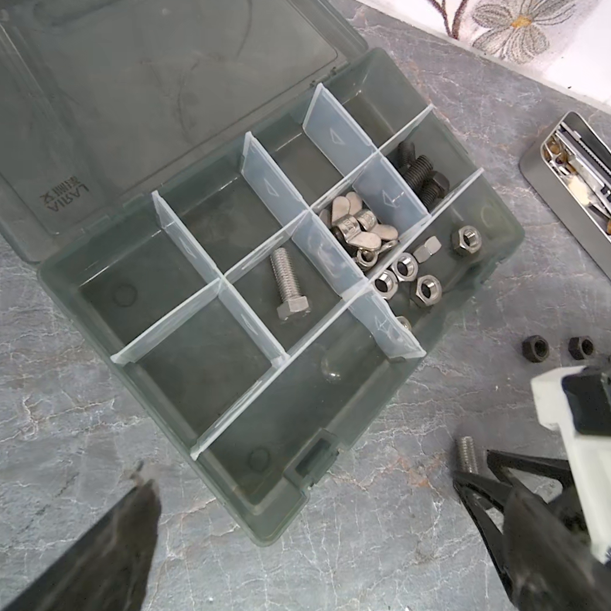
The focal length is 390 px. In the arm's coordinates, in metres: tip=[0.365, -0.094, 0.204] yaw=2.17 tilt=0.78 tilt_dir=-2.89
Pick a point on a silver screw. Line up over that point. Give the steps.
Silver screw: at (287, 290)
Where the gripper would land: (235, 433)
Gap right in the image ≈ 0.031 m
Gap up in the image ≈ 0.094 m
Image right, in the arm's axes = (cos(yaw), sin(yaw)) = (cos(2.17), sin(2.17)) = (-0.564, 0.826)
Image up, in the arm's axes = (-sin(yaw), cos(yaw)) = (-0.826, -0.564)
Move = gap right × image right + gap up × image up = 0.031 × (-0.564, 0.826) + 0.094 × (-0.826, -0.564) = (-0.095, -0.027) m
New position = tip + move = (0.365, -0.094) + (-0.095, -0.027) = (0.270, -0.121) m
Length of the move = √((-0.095)² + (-0.027)²) = 0.099 m
Lined up already (within 0.02 m)? 0.099 ≥ 0.02, so no
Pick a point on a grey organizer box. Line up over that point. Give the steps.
Grey organizer box: at (120, 87)
Where the gripper would land: (235, 433)
Gap right in the image ≈ -0.100 m
Gap up in the image ≈ 0.235 m
Image right, in the arm's axes = (cos(yaw), sin(yaw)) = (cos(2.17), sin(2.17)) = (-0.564, 0.826)
Image up, in the arm's axes = (-sin(yaw), cos(yaw)) = (-0.826, -0.564)
Move = gap right × image right + gap up × image up = -0.100 × (-0.564, 0.826) + 0.235 × (-0.826, -0.564) = (-0.138, -0.215) m
New position = tip + move = (0.365, -0.094) + (-0.138, -0.215) = (0.227, -0.309) m
Length of the move = √((-0.138)² + (-0.215)²) = 0.255 m
Lined up already (within 0.02 m)? 0.255 ≥ 0.02, so no
